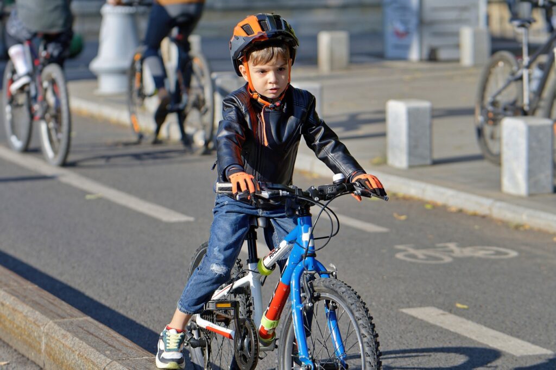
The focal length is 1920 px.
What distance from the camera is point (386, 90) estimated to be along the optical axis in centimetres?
3025

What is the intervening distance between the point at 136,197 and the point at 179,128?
446 cm

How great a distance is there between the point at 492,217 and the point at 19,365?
667 centimetres

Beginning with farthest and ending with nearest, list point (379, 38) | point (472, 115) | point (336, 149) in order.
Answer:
point (379, 38), point (472, 115), point (336, 149)

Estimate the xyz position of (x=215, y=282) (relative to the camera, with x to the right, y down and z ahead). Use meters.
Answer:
(-0.25, 0.39, 7.69)

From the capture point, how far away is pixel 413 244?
1374 centimetres

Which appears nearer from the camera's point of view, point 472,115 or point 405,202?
point 405,202

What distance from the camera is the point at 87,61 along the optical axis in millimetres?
45419

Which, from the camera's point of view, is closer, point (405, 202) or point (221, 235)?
point (221, 235)

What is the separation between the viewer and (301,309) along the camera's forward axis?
680 centimetres

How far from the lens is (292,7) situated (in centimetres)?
6394

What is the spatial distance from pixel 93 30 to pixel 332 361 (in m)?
53.1

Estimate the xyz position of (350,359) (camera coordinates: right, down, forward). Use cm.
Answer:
(26, 62, 678)

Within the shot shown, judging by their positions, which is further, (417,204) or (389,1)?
(389,1)

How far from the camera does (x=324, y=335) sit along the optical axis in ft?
22.4

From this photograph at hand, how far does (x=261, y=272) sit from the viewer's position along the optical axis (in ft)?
24.4

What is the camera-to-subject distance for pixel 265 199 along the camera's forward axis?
6.69 m

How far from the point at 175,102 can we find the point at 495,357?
1209 centimetres

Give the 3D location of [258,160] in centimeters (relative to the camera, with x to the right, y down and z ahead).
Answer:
(-8, -9, 745)

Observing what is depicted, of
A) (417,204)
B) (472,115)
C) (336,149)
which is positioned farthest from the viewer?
(472,115)

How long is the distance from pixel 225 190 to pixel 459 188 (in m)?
9.70

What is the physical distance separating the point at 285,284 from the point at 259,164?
63 cm

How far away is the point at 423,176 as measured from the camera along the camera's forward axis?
1760 cm
